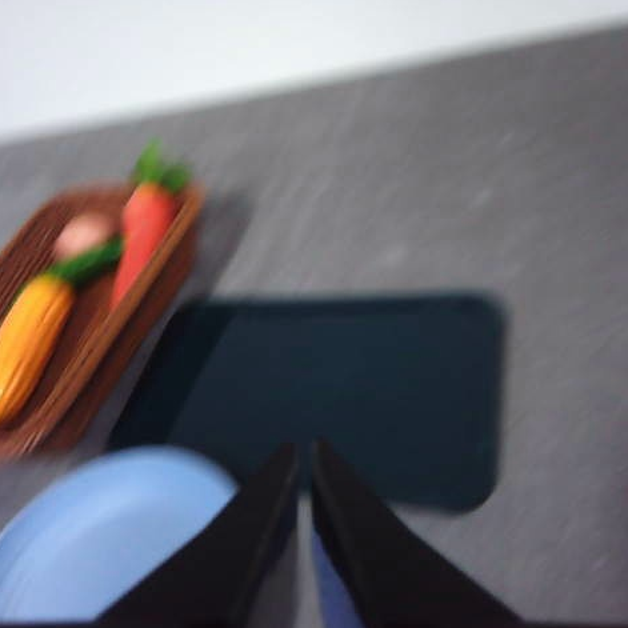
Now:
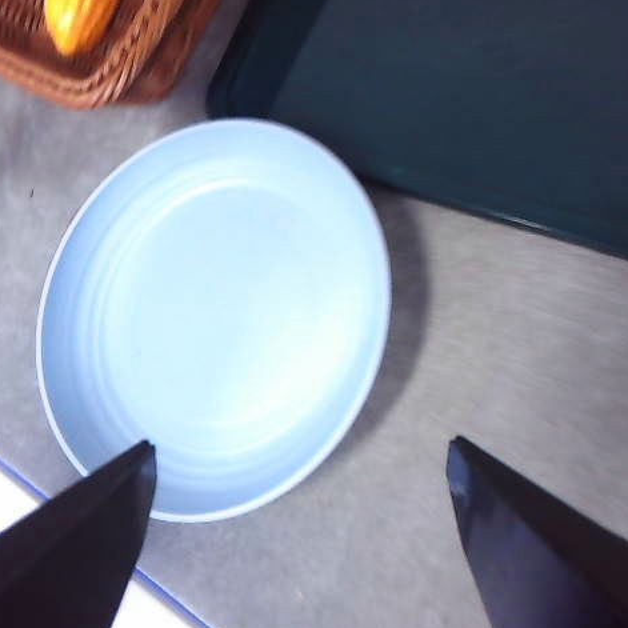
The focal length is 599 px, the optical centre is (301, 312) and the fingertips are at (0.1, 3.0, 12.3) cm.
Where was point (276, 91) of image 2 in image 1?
[172, 423]
